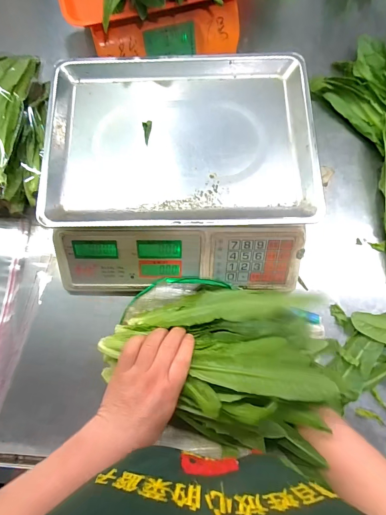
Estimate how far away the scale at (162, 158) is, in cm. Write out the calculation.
Edge pixels: (38, 191), (324, 191)
Real size ≈ 39.7 cm
Size in pixels = 324 - 38 = 286 px
Focal length ≈ 310 px
Distance from the camera = focal length · real size / size in pixels = 310 · 39.7 / 286 = 43.0 cm
